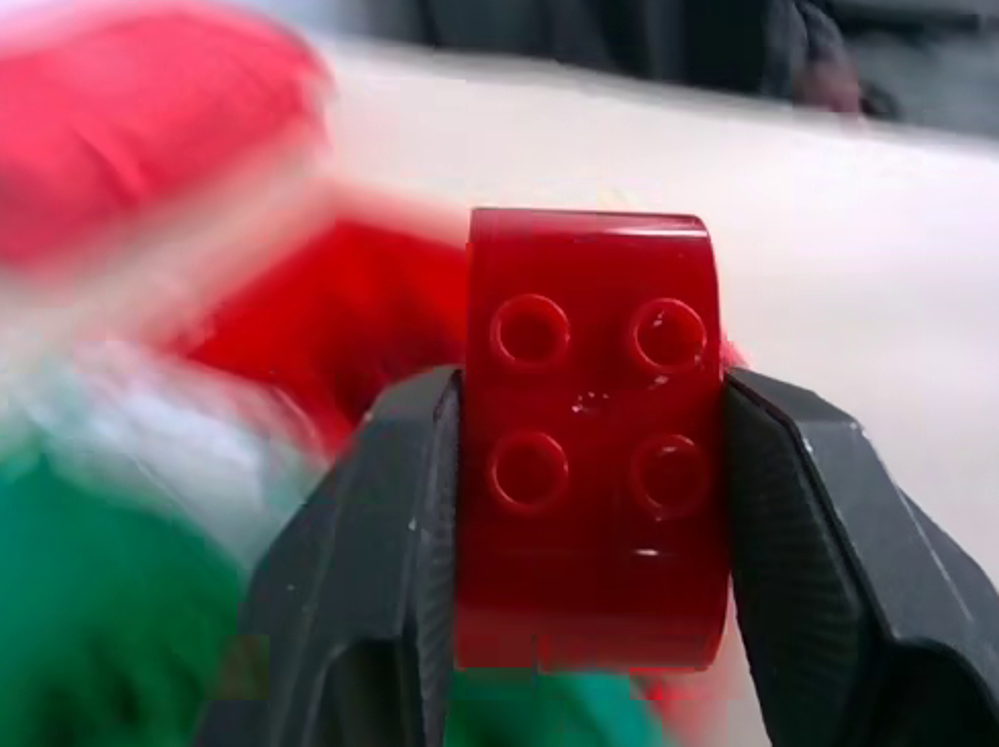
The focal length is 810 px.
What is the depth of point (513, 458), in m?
0.092
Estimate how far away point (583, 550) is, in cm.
9.1
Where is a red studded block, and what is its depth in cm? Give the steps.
Position in the image: (593, 443)
Edges: (590, 665), (601, 212)
Size in pixels = √((601 - 590)² + (665 - 212)²) = 453 px
Actual size ≈ 5.5 cm
Distance = focal length × actual size / size in pixels = 810 × 5.5 / 453 = 9.8 cm
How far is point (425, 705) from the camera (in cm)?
6.6
